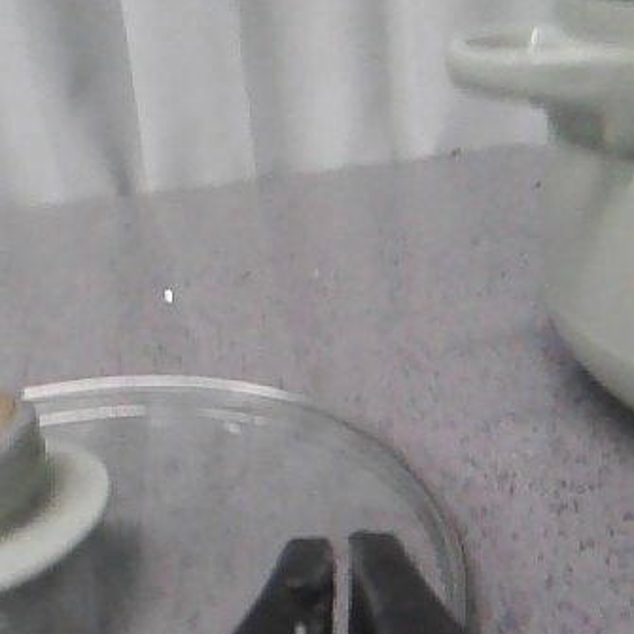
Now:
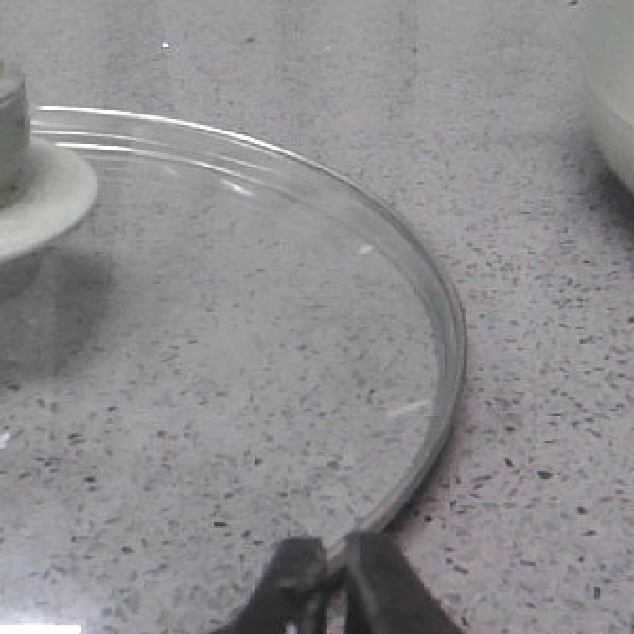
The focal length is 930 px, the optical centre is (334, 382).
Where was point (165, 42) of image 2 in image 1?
[168, 293]
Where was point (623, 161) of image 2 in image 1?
[592, 364]
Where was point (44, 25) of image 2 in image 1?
[59, 294]
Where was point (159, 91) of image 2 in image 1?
[167, 343]
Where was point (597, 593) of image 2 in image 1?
out of view
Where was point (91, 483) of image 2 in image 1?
out of view
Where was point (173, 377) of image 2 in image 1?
out of view
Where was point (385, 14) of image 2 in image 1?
[365, 228]
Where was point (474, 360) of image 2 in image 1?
[480, 583]
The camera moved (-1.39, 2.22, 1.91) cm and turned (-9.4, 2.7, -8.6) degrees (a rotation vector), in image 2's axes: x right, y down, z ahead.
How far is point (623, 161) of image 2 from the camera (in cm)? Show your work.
Same point in image 1: (592, 364)
Lens distortion: small
With the camera's turn undone = (592, 364) rotated by (9.4, -2.7, 8.6) degrees = (560, 247)
Shift in y = 247 - 161 = 86 px
Pixels from centre = 247 - 382 = -135 px
Depth = (focal length * move down - pixels from centre * move ahead) / shift = (930 * 2.22 - (-135) * 1.91) / 86 = (2064.6 - (-257.85)) / 86 = 2322.45 / 86 = 27.0 cm
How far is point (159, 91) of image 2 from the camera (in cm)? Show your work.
Same point in image 1: (167, 343)
Lens distortion: small
With the camera's turn undone = (167, 343) rotated by (9.4, -2.7, 8.6) degrees = (137, 158)
Shift in y = 158 - 91 = 67 px
Pixels from centre = 158 - 382 = -224 px
Depth = (focal length * move down - pixels from centre * move ahead) / shift = (930 * 2.22 - (-224) * 1.91) / 67 = (2064.6 - (-427.84)) / 67 = 2492.44 / 67 = 37.2 cm
